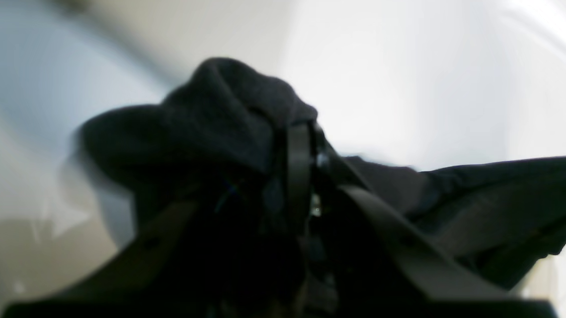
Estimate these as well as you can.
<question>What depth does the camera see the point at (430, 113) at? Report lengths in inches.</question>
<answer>Looks like 12.3 in.</answer>
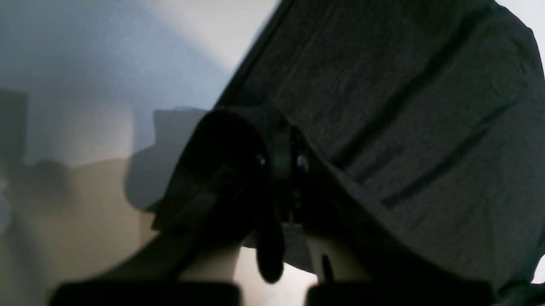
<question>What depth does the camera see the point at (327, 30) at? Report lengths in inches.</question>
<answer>Looks like 6.2 in.</answer>
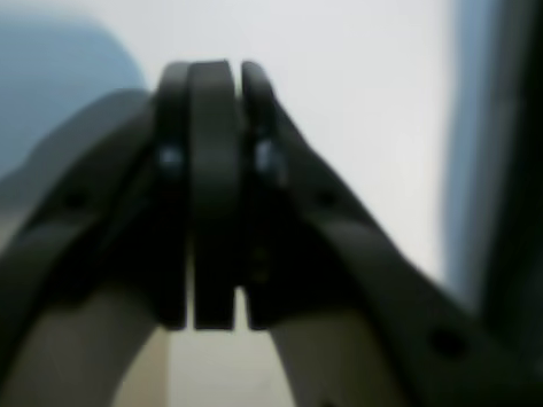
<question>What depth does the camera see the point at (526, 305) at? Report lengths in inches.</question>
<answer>Looks like 6.2 in.</answer>
